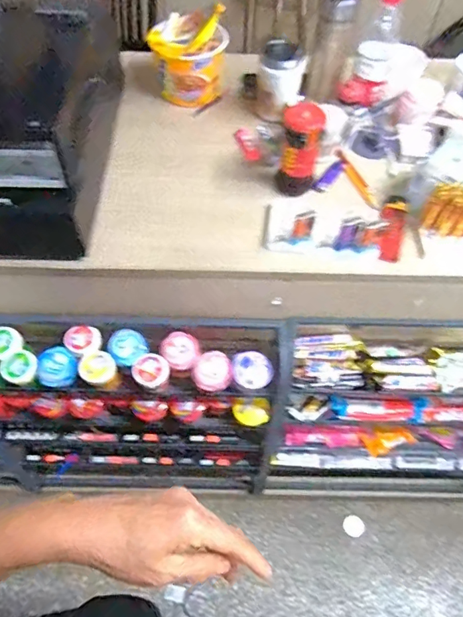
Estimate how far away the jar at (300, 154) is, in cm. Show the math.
Opposite edges: (307, 101), (291, 196)
Actual size ≈ 15.4 cm
Size in pixels = √((307 − 291)² + (196 − 101)²) = 96 px
Focal length ≈ 470 px
Distance from the camera = focal length × actual size / size in pixels = 470 × 15.4 / 96 = 75.4 cm
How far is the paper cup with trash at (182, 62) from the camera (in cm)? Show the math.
Opposite edges: (194, 11), (194, 109)
Actual size ≈ 18.7 cm
Size in pixels = 109 − 11 = 98 px
Distance from the camera = focal length × actual size / size in pixels = 470 × 18.7 / 98 = 89.7 cm
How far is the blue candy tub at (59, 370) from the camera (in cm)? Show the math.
Opposite edges: (57, 345), (57, 389)
Actual size ≈ 7.5 cm
Size in pixels = 389 − 345 = 44 px
Distance from the camera = focal length × actual size / size in pixels = 470 × 7.5 / 44 = 80.1 cm
